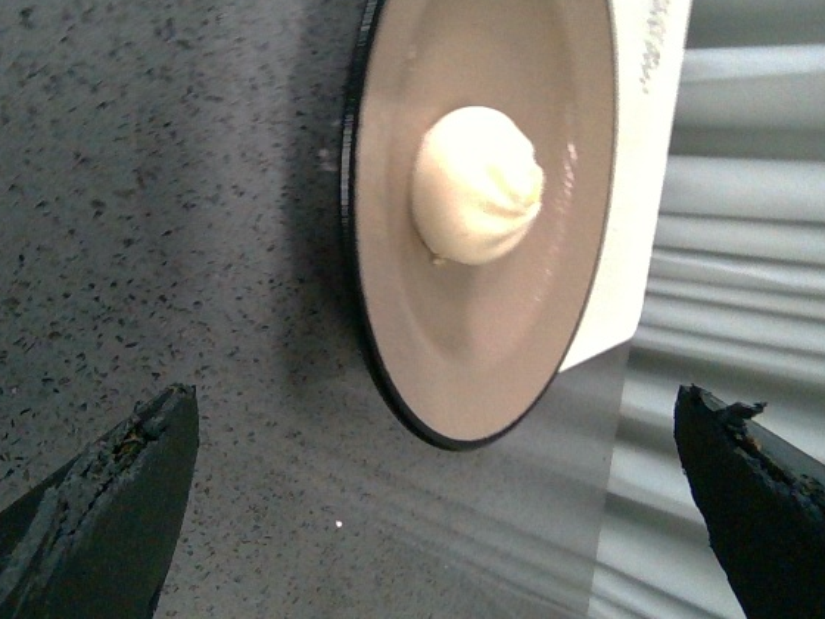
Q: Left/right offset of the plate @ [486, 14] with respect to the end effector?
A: About 3.6 centimeters right.
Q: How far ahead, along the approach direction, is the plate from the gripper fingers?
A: Looks like 18.2 centimeters.
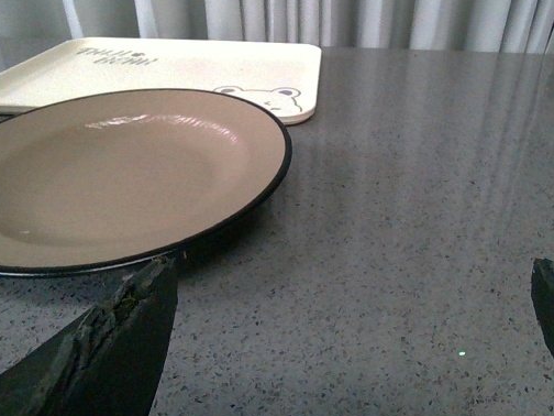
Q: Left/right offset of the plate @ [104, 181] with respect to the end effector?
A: About 15.8 centimeters left.
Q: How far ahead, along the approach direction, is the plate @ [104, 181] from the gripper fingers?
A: Looks like 19.6 centimeters.
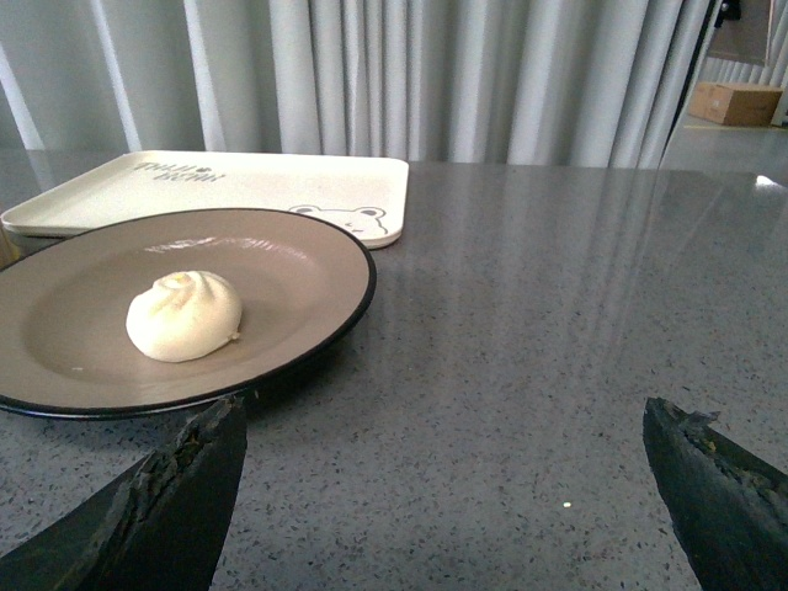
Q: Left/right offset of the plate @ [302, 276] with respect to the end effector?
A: About 7.1 centimeters left.
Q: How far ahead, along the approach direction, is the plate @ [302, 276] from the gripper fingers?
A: Looks like 22.0 centimeters.
